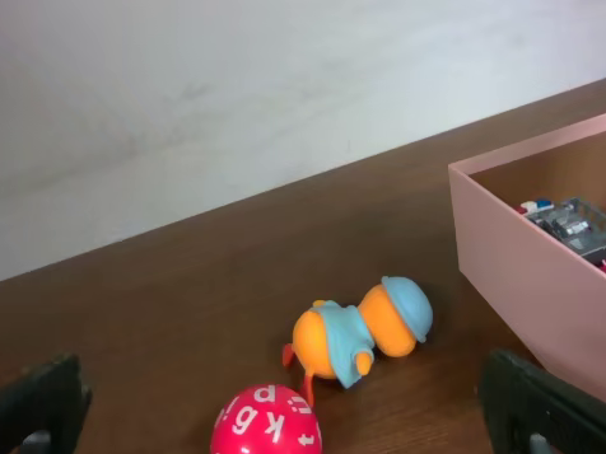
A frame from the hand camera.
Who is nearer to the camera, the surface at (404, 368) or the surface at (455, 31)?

the surface at (404, 368)

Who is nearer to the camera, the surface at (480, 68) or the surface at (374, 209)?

the surface at (374, 209)

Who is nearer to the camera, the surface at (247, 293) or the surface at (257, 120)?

the surface at (247, 293)

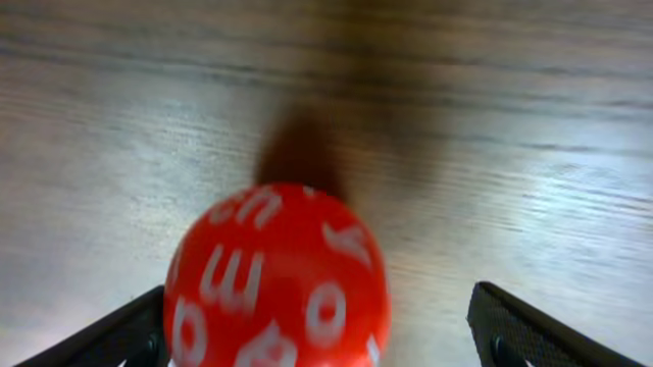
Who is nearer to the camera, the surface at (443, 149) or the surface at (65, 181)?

the surface at (443, 149)

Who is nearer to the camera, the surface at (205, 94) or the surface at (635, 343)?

the surface at (205, 94)

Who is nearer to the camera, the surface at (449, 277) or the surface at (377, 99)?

the surface at (377, 99)

